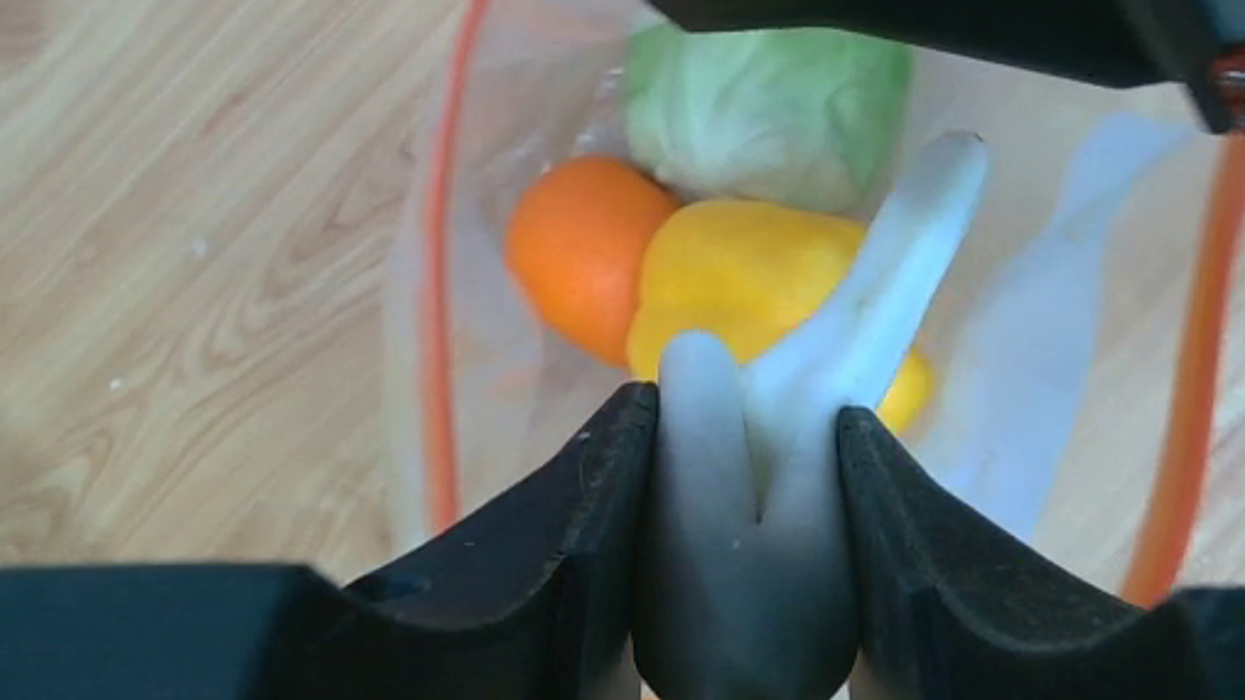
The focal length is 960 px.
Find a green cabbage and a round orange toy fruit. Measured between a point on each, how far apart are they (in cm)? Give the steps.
Green cabbage: at (784, 116), depth ≈ 28.1 cm
Round orange toy fruit: at (583, 222), depth ≈ 29.6 cm
Gap across the image ≈ 6.8 cm
Depth gap = 29.6 − 28.1 = 1.5 cm
Distance = √(gap across the image² + depth gap²) = √(6.8² + 1.5²) = 7.0 cm
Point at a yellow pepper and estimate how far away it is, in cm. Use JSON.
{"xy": [742, 271], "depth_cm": 24.8}
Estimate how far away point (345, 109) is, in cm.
38.4
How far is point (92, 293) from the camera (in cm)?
38.6
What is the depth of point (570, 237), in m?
0.296
